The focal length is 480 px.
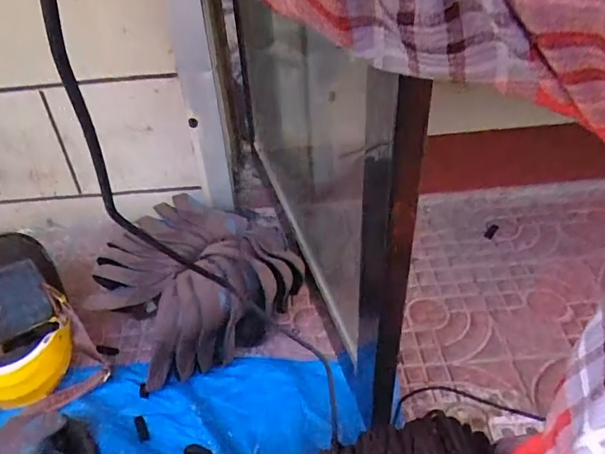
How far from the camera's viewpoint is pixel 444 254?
124.7 centimetres

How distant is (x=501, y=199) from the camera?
1.430m

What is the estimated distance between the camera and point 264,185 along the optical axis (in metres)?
1.480

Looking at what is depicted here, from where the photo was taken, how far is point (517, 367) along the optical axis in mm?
982

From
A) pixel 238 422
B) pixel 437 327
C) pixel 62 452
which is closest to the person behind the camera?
pixel 62 452

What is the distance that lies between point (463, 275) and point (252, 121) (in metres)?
0.824

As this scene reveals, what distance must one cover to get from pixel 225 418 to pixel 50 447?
296mm

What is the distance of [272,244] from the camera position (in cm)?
111.6

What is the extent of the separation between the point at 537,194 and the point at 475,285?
44.6 centimetres

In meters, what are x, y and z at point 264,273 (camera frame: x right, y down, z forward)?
(-0.078, 0.093, 0.955)

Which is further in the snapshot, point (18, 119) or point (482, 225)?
point (482, 225)

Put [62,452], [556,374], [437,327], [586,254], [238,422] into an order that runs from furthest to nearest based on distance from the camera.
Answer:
[586,254] → [437,327] → [556,374] → [238,422] → [62,452]

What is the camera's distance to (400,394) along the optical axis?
913 millimetres

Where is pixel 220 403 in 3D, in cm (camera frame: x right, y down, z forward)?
(-16.2, 34.4, 92.4)

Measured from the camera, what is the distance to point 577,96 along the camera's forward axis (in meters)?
0.195

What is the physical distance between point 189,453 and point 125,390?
0.649ft

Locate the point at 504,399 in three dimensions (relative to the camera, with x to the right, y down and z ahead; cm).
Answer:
(37.2, 31.9, 91.6)

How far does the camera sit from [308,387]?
2.842 feet

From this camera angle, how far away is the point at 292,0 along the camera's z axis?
18.6 centimetres

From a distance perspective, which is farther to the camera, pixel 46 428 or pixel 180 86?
pixel 180 86

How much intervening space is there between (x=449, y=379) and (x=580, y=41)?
2.856 ft

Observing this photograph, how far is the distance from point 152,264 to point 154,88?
1.339 feet
